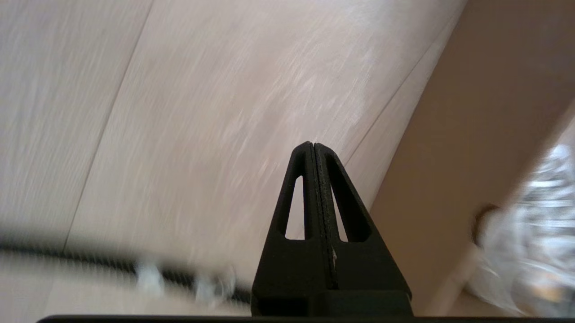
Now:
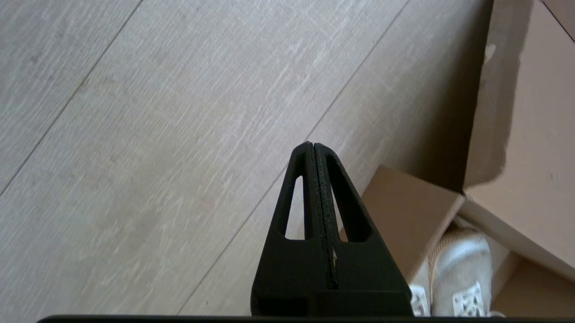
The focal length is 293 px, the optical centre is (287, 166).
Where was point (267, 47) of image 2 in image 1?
out of view
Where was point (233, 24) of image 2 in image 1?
out of view
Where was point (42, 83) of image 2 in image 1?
out of view
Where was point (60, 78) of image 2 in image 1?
out of view
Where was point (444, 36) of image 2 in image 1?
out of view
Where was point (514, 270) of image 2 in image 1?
out of view
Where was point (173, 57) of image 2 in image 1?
out of view
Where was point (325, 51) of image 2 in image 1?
out of view
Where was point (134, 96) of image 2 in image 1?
out of view
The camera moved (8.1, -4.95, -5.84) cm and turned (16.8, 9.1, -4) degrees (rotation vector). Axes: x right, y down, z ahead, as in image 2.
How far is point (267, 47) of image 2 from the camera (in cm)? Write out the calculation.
Match in image 1: out of view, so can't triangulate
Estimated depth ≈ 28.5 cm
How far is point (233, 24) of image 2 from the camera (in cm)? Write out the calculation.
Match in image 1: out of view, so can't triangulate
Estimated depth ≈ 27.3 cm
